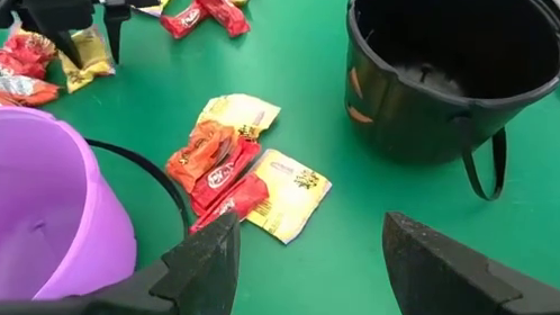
[request] Tell me the distance between the camera and point [493, 37].
[reply] 36.0 centimeters.
[request] Range to point [557, 129]?
[reply] 40.1 centimeters.
[request] How far back from the lens is point [324, 137]?
[reply] 40.1 centimeters.
[request] depth from camera for point [271, 213]
[reply] 34.7 centimeters.
